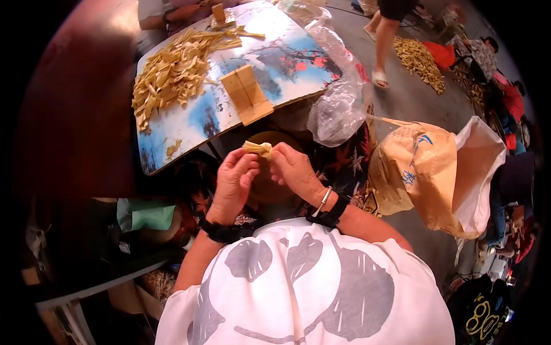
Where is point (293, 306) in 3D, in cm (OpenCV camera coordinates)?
(1.9, 12.4, 15.6)

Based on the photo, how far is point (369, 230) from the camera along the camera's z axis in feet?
0.953

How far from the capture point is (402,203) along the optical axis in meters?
0.592

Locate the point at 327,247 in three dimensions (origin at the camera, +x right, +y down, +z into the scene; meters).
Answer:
(0.078, 0.088, 0.244)

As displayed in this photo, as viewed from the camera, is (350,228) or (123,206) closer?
(350,228)

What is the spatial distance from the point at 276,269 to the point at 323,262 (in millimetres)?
64

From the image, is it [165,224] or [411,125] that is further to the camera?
[165,224]

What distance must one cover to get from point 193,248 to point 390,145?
0.709m

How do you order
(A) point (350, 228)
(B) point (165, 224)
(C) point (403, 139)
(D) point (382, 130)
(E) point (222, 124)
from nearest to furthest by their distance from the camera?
(A) point (350, 228), (E) point (222, 124), (C) point (403, 139), (B) point (165, 224), (D) point (382, 130)

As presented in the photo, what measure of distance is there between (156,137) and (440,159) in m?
0.661

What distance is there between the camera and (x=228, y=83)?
1.092 feet

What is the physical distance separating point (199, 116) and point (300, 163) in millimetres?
272

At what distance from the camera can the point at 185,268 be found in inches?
11.70

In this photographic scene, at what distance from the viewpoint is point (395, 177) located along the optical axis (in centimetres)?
53.0

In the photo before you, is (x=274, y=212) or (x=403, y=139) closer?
(x=403, y=139)

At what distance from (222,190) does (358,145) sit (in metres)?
0.333

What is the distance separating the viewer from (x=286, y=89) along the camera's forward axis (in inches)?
14.63

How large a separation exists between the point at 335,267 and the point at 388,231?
161 millimetres

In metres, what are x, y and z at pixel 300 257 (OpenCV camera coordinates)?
(0.035, 0.095, 0.227)

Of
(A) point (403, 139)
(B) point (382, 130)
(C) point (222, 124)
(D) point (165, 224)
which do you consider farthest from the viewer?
(B) point (382, 130)

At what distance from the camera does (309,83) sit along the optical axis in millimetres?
369

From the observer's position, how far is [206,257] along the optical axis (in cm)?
30.2

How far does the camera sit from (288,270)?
0.213 metres
